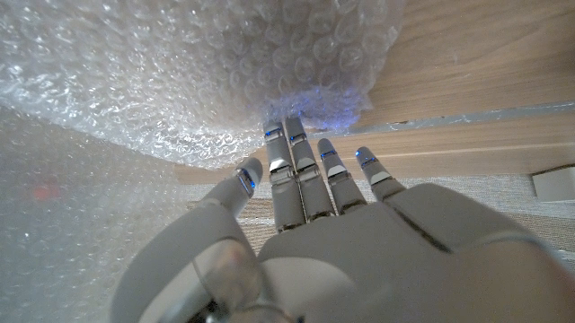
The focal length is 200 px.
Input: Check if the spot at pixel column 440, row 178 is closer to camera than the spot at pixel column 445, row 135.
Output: no
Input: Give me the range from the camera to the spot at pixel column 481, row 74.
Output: 11.8 cm
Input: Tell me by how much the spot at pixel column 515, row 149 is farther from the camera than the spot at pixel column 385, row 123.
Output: 5.6 cm
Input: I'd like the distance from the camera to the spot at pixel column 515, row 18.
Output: 8.6 cm
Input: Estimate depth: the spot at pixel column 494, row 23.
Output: 8.9 cm
